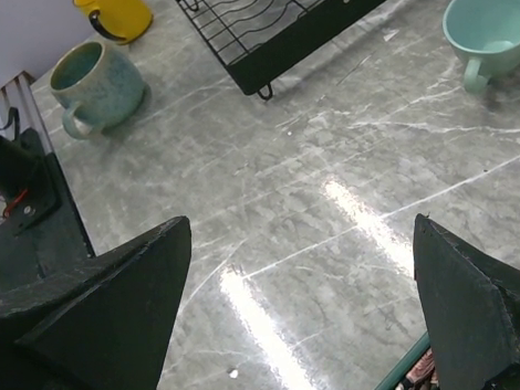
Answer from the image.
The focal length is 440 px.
Operator: In image coordinates, is the end effector's position right of the small teal cup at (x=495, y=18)? (Y/N)
Robot: N
Operator: would the gripper's fingertips end up beyond the small teal cup after going 0.7 metres forward? (Y/N)
Robot: Y
